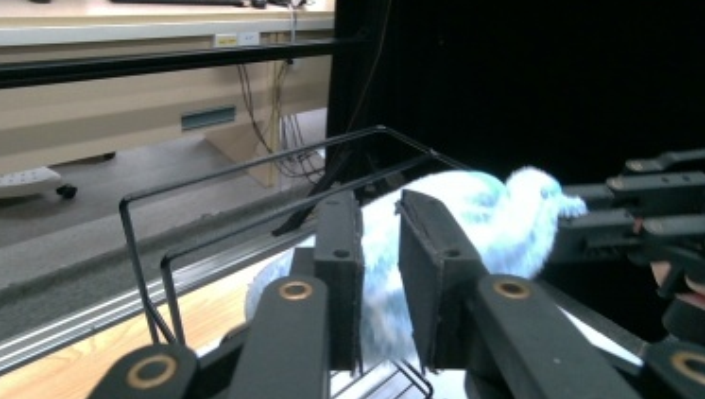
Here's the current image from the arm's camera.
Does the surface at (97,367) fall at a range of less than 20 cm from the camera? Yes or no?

No.

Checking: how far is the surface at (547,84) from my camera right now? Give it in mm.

Estimated at 1204 mm.

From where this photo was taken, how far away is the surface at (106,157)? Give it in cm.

The camera is 184.1 cm from the surface at (106,157).

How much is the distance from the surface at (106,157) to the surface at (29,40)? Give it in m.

That's roughly 0.948 m.

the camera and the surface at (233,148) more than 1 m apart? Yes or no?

Yes.

